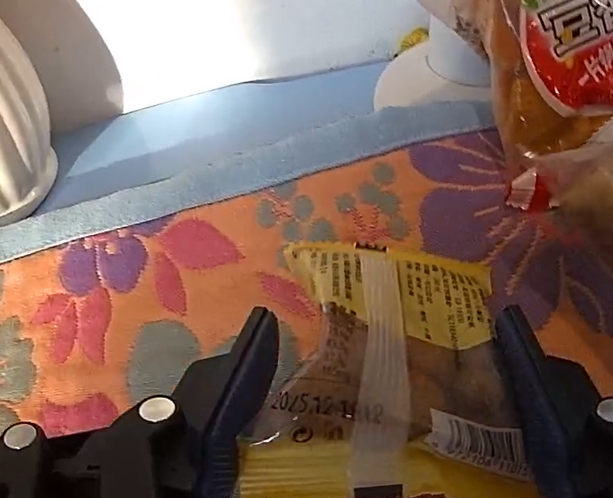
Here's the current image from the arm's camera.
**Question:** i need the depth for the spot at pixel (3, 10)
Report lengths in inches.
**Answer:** Around 8 in.

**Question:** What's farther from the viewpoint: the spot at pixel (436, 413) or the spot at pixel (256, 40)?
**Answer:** The spot at pixel (256, 40), I'd say.

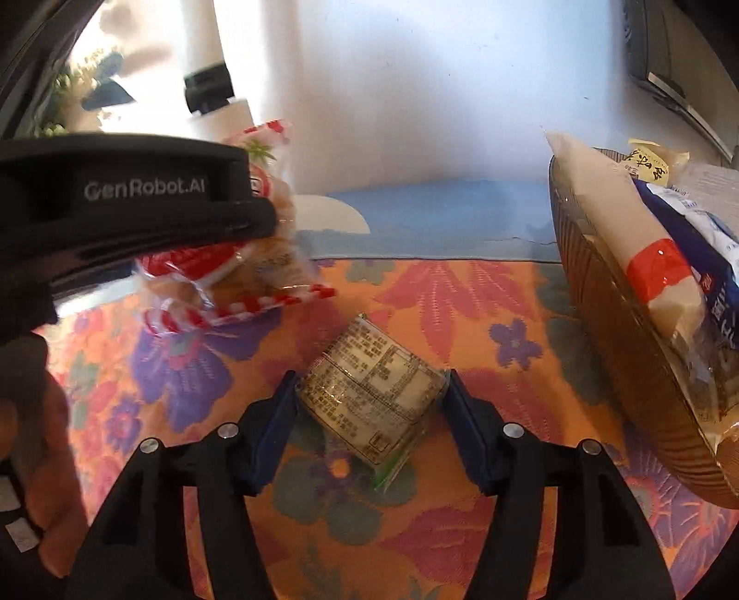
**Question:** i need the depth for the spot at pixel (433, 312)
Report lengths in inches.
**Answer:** Around 6 in.

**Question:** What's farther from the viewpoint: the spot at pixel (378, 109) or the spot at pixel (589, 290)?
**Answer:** The spot at pixel (378, 109), I'd say.

